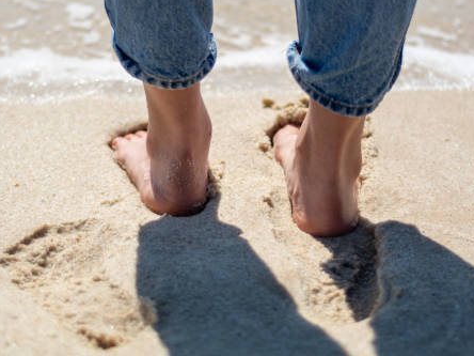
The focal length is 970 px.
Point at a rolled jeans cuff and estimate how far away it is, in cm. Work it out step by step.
Position in the image: (329, 101)
Edges: (289, 70), (381, 99)
Size in pixels = sqrt((381 - 289)^2 + (99 - 70)^2) = 96 px
Real size ≈ 11.5 cm
Depth = focal length * real size / size in pixels = 970 * 11.5 / 96 = 116.2 cm
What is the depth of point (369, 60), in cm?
111.9
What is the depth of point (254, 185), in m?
1.351
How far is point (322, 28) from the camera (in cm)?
111.2
